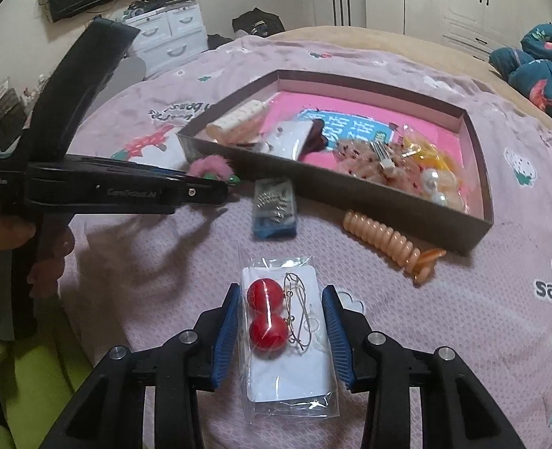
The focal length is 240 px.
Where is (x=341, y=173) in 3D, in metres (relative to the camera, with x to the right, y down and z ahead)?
(0.045, -0.036, 0.164)

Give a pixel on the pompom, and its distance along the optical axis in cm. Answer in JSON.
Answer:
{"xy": [207, 165], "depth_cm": 18.9}

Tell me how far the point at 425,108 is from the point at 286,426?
0.38 m

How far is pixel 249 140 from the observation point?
256 millimetres

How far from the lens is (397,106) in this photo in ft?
0.95

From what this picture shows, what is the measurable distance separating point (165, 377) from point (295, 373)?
0.198 feet

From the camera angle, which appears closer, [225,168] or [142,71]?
[225,168]

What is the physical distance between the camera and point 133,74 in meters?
0.96

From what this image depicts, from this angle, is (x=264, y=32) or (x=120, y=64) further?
(x=264, y=32)

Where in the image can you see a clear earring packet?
[284,371]

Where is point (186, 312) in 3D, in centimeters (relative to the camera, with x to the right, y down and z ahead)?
(-6.0, 5.8, 14.7)

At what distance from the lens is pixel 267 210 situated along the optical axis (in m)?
0.18

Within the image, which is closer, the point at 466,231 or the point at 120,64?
the point at 466,231

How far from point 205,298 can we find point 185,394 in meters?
0.11

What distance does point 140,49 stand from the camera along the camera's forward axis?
0.95 meters

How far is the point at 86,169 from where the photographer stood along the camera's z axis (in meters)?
0.08

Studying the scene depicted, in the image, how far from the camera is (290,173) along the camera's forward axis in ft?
0.62

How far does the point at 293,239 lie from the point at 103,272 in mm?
168

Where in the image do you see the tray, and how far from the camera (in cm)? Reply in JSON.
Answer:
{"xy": [363, 192], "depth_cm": 16.6}

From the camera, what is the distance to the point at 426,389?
0.05 metres
